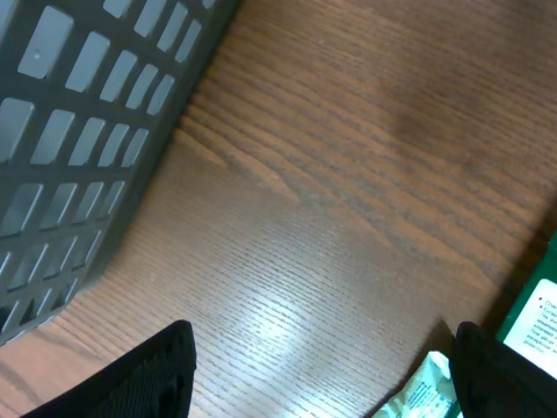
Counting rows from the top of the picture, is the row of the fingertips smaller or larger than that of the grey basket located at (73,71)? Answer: larger
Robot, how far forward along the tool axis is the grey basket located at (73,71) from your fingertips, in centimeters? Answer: ~9.4 centimeters
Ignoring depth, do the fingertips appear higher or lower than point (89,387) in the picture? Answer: higher
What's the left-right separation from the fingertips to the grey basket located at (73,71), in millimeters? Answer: 102 millimeters left
